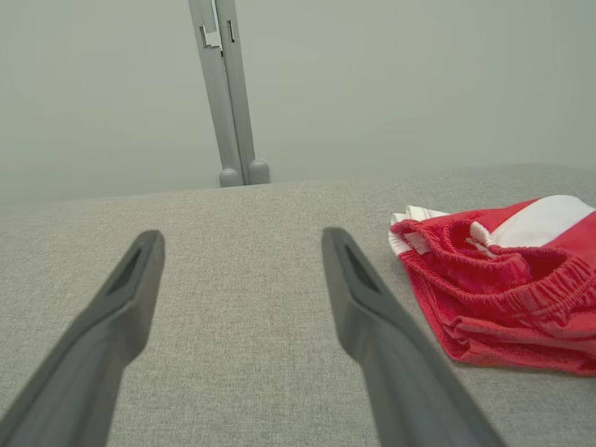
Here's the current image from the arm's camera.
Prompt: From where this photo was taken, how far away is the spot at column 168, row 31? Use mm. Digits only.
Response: 611

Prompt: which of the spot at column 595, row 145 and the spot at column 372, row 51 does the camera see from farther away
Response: spot at column 595, row 145

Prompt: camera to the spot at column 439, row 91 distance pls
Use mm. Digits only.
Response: 717

